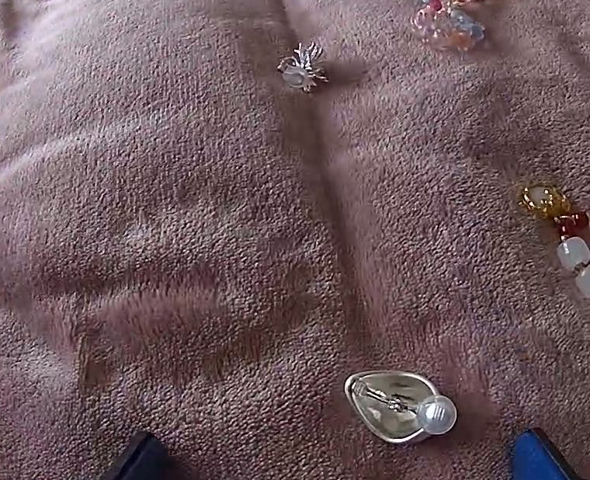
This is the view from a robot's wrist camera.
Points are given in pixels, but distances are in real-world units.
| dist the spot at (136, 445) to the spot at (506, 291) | 10.7 centimeters |
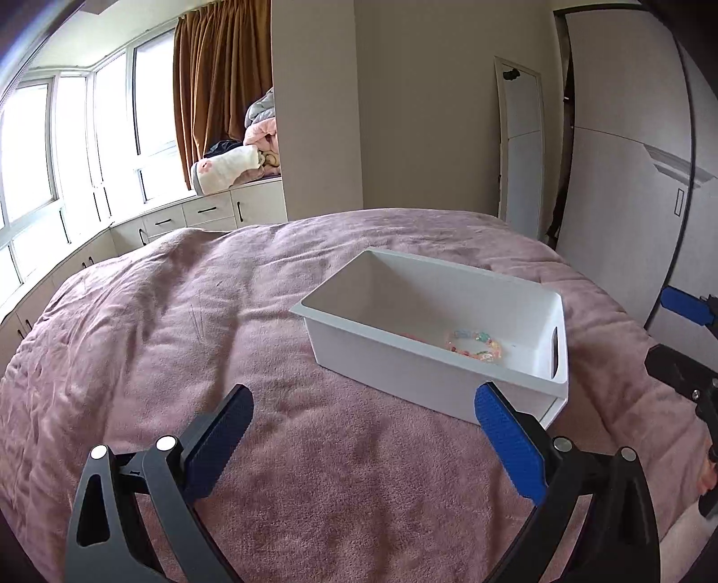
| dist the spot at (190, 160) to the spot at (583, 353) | 237.9 centimeters |
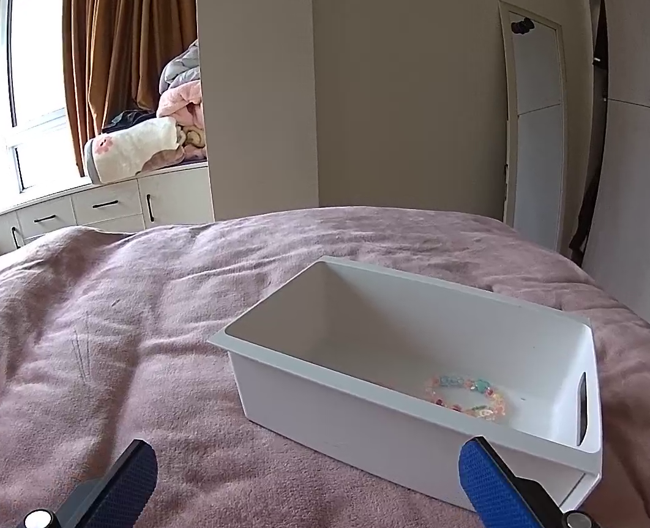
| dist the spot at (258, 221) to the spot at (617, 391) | 72.1 centimeters |
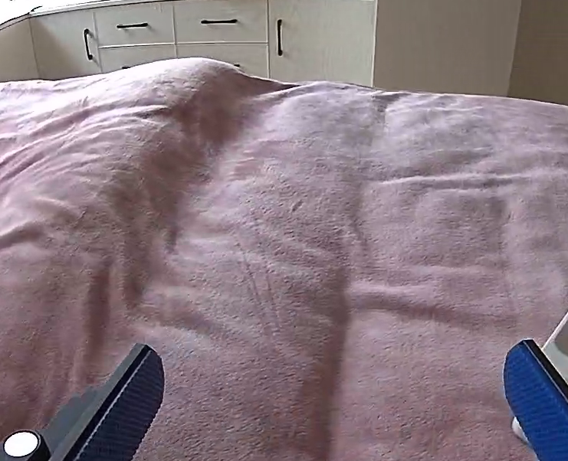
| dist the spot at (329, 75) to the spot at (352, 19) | 21.6 centimeters |
